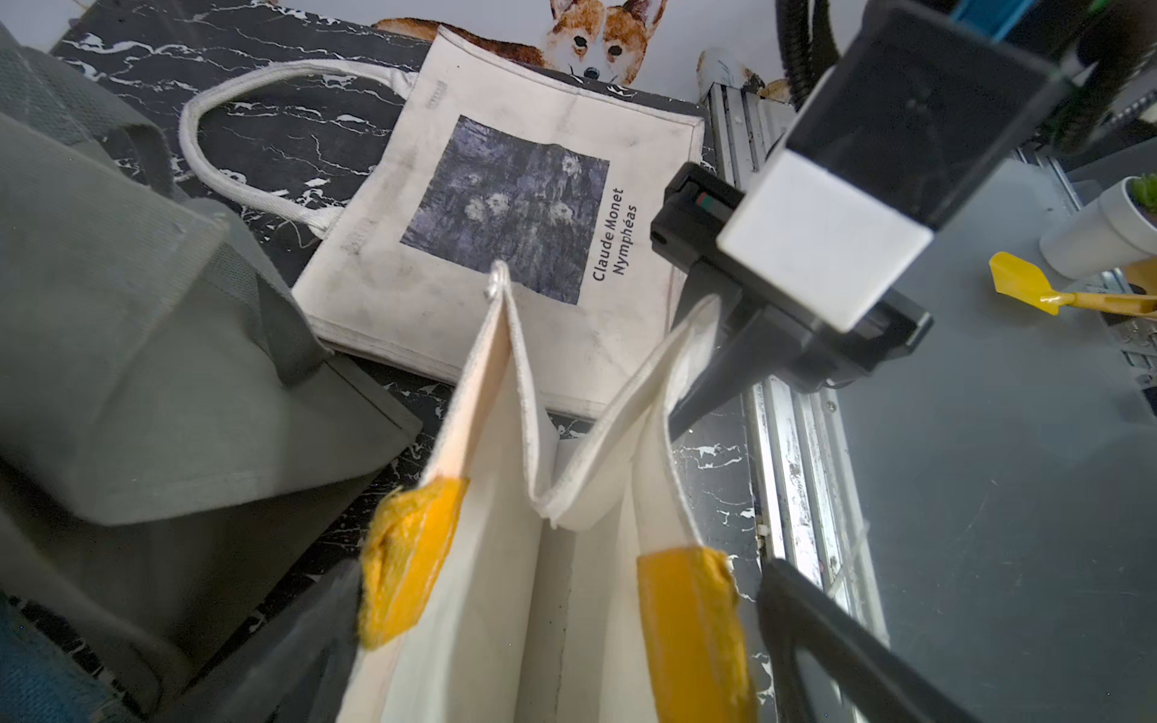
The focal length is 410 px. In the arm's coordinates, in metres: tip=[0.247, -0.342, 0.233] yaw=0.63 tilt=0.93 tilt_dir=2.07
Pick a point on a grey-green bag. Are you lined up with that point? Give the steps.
Grey-green bag: at (126, 320)
Where the gripper would land, going straight down: (515, 570)
Error right in the image ≈ -0.123 m
Error up in the image ≈ 0.061 m
Image right, in the arm's axes = (cos(yaw), sin(yaw)) = (cos(0.63), sin(0.63)) = (0.808, 0.589)
Image up, in the arm's axes = (-sin(yaw), cos(yaw)) = (-0.589, 0.808)
Move = error right * image right + error up * image up = -0.123 * (0.808, 0.589) + 0.061 * (-0.589, 0.808) = (-0.135, -0.023) m
New position = tip + move = (0.247, -0.342) + (-0.135, -0.023) = (0.112, -0.365) m
Distance to move = sqrt((-0.135)^2 + (-0.023)^2) = 0.137 m
Lined up (within 0.02 m)? 0.137 >= 0.02, so no
